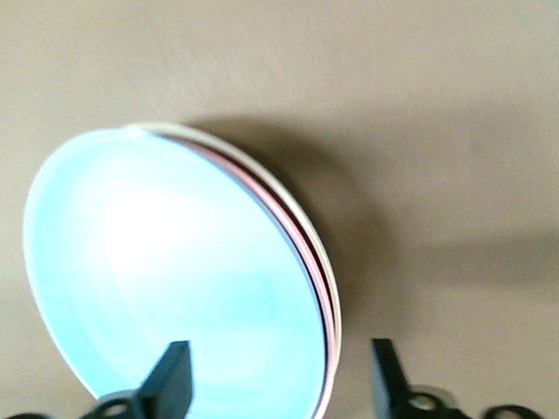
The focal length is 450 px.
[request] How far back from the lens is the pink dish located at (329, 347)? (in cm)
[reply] 21.9
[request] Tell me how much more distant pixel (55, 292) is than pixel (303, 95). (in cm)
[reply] 4.8
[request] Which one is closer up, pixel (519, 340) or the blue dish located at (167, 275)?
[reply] pixel (519, 340)
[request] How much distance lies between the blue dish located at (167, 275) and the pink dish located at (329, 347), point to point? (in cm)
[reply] 10.4
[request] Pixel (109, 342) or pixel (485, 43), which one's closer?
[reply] pixel (485, 43)
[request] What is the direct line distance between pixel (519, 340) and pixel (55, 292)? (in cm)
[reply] 25.3
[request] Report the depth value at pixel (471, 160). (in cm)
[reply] 19.5
